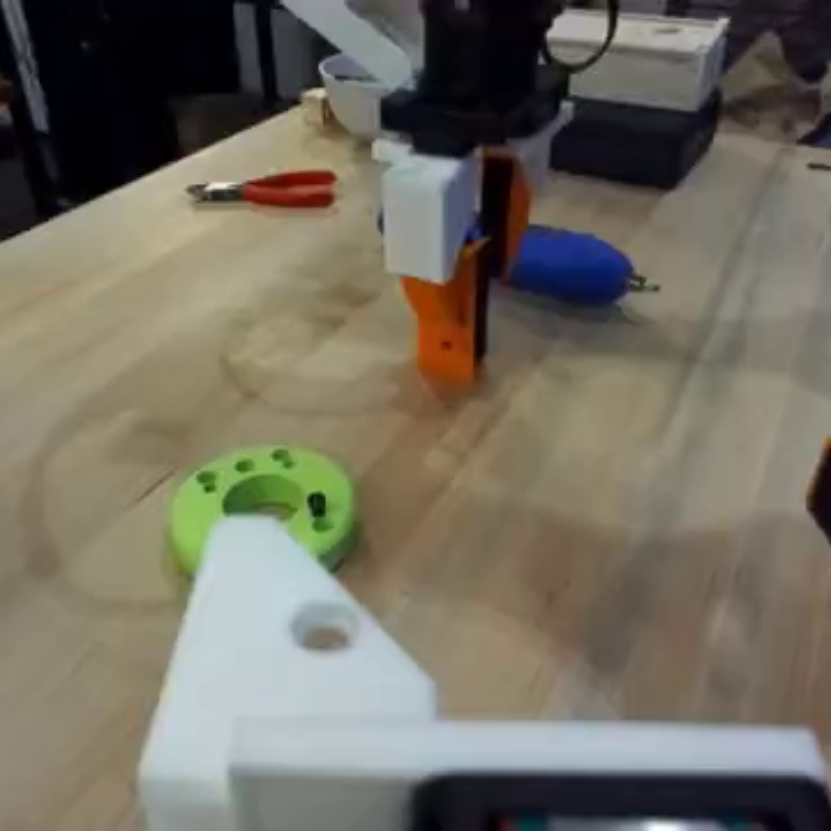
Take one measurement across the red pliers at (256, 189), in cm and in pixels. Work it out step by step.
Real size ≈ 12.9 cm
Edge pixels: (190, 189), (333, 189)
Size in the image = 333 - 190 = 143 px
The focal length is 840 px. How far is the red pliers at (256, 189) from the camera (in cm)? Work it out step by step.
Distance = focal length × real size / size in the image = 840 × 12.9 / 143 = 75.8 cm
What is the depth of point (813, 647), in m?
0.357
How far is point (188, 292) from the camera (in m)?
0.617
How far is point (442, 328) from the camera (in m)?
0.506
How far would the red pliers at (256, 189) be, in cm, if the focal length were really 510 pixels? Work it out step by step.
Distance = focal length × real size / size in the image = 510 × 12.9 / 143 = 46.0 cm
